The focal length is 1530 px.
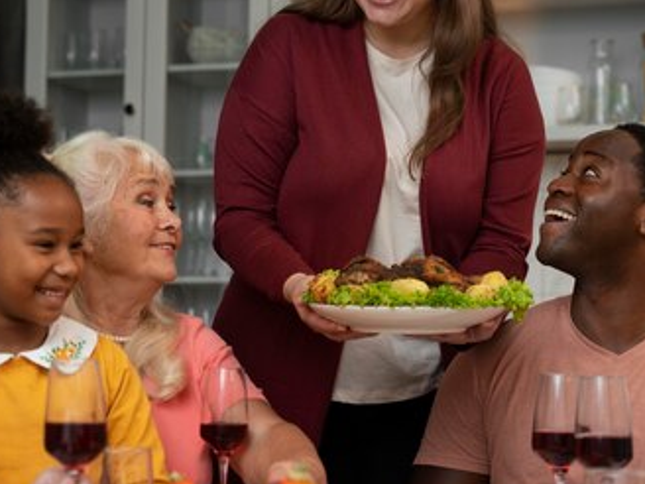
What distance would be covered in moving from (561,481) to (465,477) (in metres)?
0.55

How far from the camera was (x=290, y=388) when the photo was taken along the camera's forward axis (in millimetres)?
2498

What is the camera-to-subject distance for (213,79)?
450 cm

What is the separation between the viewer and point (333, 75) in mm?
2532

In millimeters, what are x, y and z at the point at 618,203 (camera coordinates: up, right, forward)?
(60, 464, 2379)

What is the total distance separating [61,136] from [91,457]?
3114 mm

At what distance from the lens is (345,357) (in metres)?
2.53

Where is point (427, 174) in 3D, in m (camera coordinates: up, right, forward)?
(0.11, 0.17, 2.48)

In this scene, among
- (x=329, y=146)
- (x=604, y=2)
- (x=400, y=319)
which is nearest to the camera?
(x=400, y=319)

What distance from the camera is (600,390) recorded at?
5.51ft

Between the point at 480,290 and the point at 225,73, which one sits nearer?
the point at 480,290

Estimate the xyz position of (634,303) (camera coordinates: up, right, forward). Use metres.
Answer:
(-0.10, 0.48, 2.35)

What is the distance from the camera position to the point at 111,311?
2.35m

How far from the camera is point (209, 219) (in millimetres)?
4439

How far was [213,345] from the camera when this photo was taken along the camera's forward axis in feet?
7.75

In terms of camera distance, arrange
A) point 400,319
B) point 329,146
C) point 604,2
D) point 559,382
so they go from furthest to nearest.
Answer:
point 604,2
point 329,146
point 400,319
point 559,382

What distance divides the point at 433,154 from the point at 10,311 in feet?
2.57

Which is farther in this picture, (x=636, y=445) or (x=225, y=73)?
(x=225, y=73)

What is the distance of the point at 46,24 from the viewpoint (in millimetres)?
4621

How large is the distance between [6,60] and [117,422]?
2.75 m

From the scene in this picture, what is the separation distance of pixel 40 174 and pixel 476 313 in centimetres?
63

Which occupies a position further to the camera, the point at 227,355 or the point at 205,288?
the point at 205,288

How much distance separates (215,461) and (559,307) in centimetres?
59
